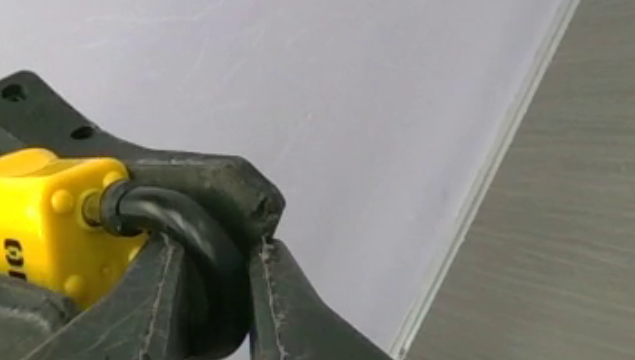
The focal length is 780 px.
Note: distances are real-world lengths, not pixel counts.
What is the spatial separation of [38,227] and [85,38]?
550 millimetres

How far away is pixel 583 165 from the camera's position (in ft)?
2.300

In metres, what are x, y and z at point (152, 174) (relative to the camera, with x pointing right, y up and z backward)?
(-0.033, 0.001, -0.152)

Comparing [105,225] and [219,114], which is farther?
[219,114]

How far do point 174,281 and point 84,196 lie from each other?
0.044 meters

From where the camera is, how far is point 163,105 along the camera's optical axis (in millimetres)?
693

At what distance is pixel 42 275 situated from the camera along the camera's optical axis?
14.7 cm

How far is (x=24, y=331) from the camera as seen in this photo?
12.7cm

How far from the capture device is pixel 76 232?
0.150 meters

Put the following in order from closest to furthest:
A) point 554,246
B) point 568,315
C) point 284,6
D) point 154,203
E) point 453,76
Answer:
point 154,203
point 568,315
point 554,246
point 284,6
point 453,76

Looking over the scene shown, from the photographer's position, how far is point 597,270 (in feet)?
2.068

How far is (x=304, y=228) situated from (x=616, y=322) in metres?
0.295

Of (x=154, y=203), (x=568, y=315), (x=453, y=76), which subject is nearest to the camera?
(x=154, y=203)

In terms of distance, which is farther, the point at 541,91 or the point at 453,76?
the point at 453,76

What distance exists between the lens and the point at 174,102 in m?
0.697

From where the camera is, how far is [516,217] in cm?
73.3

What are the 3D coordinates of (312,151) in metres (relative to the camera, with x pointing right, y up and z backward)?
(-0.008, 0.028, -0.770)

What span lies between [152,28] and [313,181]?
216 mm

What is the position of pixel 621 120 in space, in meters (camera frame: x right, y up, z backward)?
(0.255, 0.051, -0.693)

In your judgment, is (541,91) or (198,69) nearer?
(198,69)

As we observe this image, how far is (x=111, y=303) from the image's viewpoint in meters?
0.106

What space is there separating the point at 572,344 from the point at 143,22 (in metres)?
0.440

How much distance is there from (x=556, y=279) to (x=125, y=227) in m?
0.565
